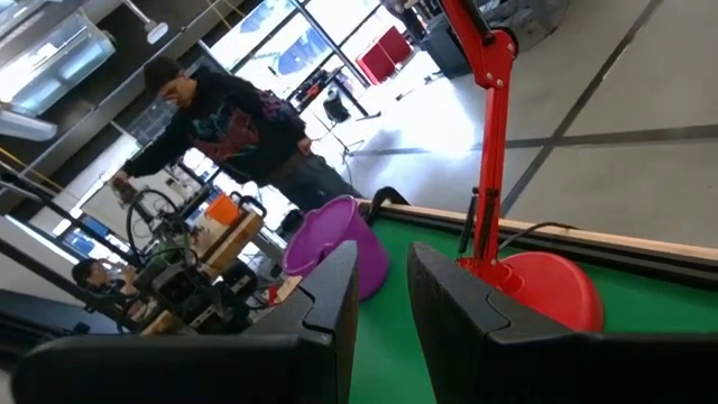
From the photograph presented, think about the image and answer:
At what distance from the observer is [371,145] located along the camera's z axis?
418.1cm

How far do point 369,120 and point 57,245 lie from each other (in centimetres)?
364.6

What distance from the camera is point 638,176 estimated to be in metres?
1.43

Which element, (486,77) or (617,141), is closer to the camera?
(486,77)

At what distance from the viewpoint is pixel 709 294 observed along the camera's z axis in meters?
0.29

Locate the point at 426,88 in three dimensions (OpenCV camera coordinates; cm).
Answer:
(80.4, -130.8, 420.7)

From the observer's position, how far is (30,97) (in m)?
3.46

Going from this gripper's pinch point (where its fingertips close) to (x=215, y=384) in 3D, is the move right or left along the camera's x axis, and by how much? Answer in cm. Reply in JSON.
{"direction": "left", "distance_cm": 2.4}

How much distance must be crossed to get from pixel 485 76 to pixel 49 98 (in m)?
4.64

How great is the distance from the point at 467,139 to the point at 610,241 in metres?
2.41

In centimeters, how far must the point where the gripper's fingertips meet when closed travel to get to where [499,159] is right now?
29.7

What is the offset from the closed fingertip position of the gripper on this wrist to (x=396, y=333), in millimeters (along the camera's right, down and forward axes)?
(45, 168, 405)

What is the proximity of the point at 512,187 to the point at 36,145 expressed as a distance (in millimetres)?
4696

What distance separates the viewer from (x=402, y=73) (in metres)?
5.14

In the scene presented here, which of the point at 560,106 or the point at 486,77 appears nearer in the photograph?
the point at 486,77

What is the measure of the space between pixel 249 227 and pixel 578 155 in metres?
1.63

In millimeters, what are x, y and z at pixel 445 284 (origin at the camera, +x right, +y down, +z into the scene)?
(19, 17, 76)

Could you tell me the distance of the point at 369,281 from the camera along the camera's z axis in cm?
59.9

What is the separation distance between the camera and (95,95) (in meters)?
3.98

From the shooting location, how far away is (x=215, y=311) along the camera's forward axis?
0.55 metres

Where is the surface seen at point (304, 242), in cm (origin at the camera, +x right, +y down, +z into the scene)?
(-9.7, 7.7, 67.7)

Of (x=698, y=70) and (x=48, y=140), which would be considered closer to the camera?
(x=698, y=70)

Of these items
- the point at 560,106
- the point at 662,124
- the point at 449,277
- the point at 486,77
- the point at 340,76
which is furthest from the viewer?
the point at 340,76

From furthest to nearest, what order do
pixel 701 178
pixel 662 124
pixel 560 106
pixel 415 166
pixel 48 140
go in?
pixel 48 140 → pixel 415 166 → pixel 560 106 → pixel 662 124 → pixel 701 178

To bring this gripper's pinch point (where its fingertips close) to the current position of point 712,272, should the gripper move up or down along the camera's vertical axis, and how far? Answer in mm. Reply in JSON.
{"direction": "down", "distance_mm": 39}

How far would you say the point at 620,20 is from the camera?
230.1 centimetres

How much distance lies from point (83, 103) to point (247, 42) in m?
1.93
